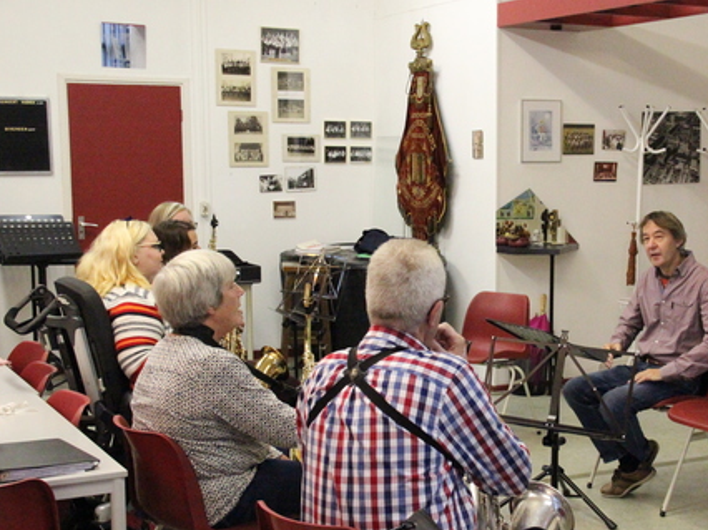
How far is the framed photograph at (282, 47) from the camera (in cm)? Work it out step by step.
Edges: (260, 45), (299, 45)
Physical size ≈ 30.6 cm
Size in pixels = 299 - 260 = 39 px
Focal length ≈ 1090 px
Distance = focal length * physical size / size in pixels = 1090 * 30.6 / 39 = 855.2 cm
